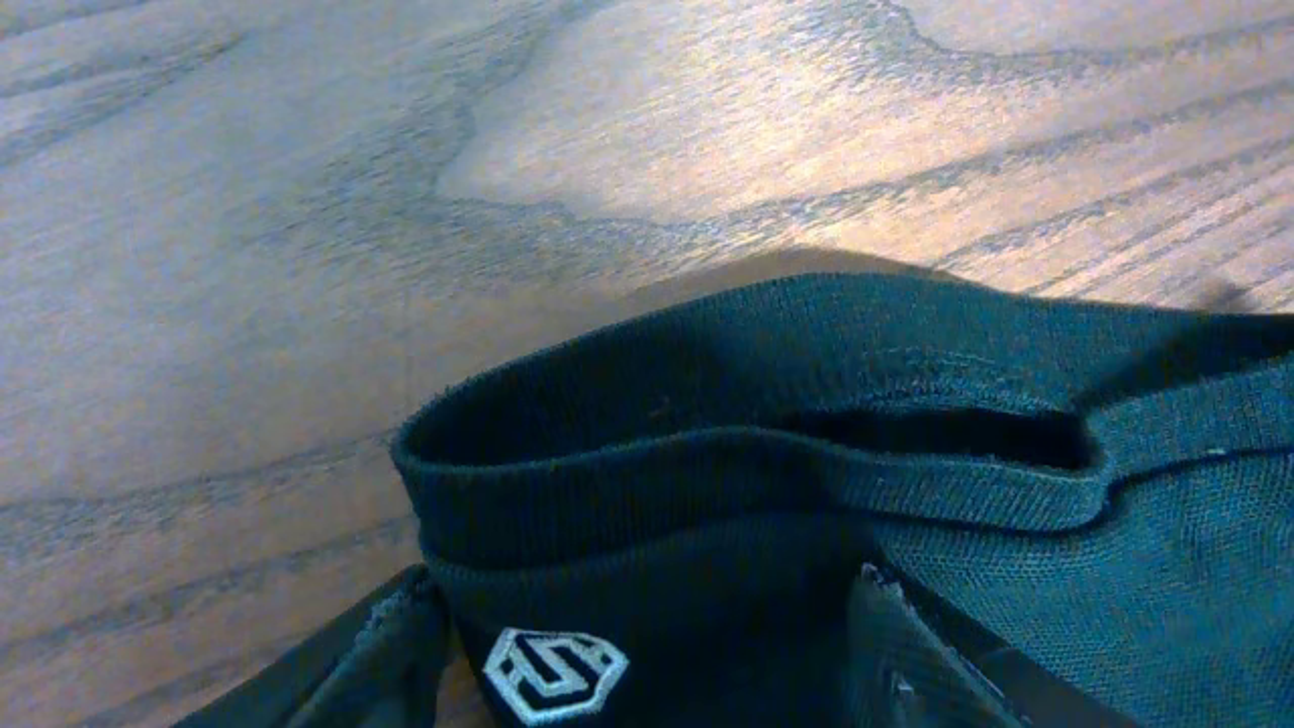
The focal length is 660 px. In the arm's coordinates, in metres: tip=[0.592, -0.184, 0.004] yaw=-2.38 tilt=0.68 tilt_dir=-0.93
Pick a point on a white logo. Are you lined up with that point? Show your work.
White logo: pixel (555, 670)
Where the gripper would land if it went straight down: (646, 597)
Error right in the image ≈ -0.013 m
Error up in the image ≈ -0.010 m
Image right, in the arm's axes = (cos(yaw), sin(yaw)) = (cos(-2.38), sin(-2.38)) = (-0.724, -0.690)
Image up, in the arm's axes = (-sin(yaw), cos(yaw)) = (0.690, -0.724)
Move = error right · image right + error up · image up = -0.013 · (-0.724, -0.690) + (-0.010) · (0.690, -0.724) = (0.003, 0.016) m
New position = tip + move = (0.592, -0.184) + (0.003, 0.016) = (0.595, -0.168) m
Length of the move = √(0.003² + 0.016²) = 0.016 m
Lined up (within 0.02 m)? 0.016 < 0.02, so yes
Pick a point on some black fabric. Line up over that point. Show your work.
Black fabric: pixel (815, 425)
Where the gripper would land if it went straight down: (646, 597)
Error right in the image ≈ 0.027 m
Error up in the image ≈ 0.025 m
Image right, in the arm's axes = (cos(yaw), sin(yaw)) = (cos(-2.38), sin(-2.38)) = (-0.724, -0.690)
Image up, in the arm's axes = (-sin(yaw), cos(yaw)) = (0.690, -0.724)
Move = error right · image right + error up · image up = 0.027 · (-0.724, -0.690) + 0.025 · (0.690, -0.724) = (-0.002, -0.037) m
New position = tip + move = (0.592, -0.184) + (-0.002, -0.037) = (0.590, -0.221) m
Length of the move = √((-0.002)² + (-0.037)²) = 0.037 m
Lined up already (within 0.02 m)? 0.037 ≥ 0.02, so no
